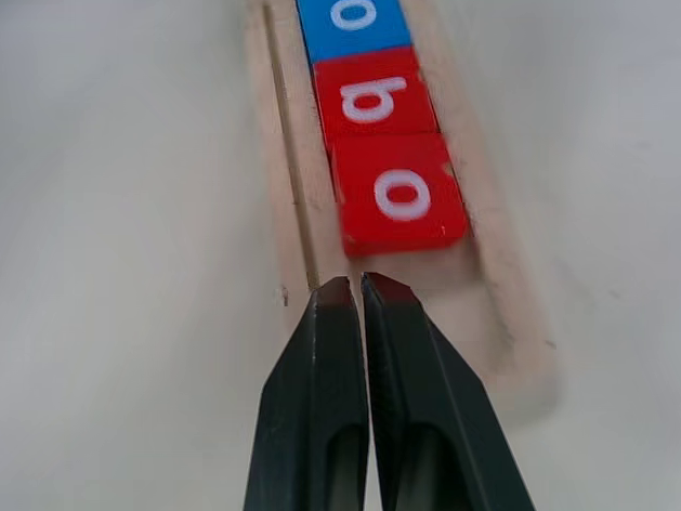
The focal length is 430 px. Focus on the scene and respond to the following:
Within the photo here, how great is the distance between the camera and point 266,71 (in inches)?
5.33

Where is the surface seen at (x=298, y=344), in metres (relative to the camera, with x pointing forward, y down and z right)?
(0.071, 0.015, -0.007)

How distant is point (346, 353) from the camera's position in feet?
0.22

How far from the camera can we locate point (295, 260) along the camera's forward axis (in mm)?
113

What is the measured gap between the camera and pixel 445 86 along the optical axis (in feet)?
0.42

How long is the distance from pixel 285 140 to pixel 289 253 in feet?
0.12

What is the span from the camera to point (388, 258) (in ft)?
0.37

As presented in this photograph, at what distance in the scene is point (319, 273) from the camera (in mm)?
112

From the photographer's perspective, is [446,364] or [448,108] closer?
[446,364]

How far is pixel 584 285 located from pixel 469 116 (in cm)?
5.7

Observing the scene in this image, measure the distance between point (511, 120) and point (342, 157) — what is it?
0.06 m

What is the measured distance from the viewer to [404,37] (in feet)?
0.42

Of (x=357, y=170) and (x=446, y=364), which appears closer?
(x=446, y=364)

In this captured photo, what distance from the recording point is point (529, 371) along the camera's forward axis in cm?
10.3

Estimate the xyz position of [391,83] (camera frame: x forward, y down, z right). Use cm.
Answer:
(12.1, -4.9, 1.4)

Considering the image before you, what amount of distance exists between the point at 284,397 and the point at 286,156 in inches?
3.10

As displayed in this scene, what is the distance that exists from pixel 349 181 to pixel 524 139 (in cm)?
6.0

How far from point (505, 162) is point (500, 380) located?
0.06 m

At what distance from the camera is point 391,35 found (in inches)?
5.06

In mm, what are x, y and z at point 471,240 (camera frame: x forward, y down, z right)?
(115, -4, 35)
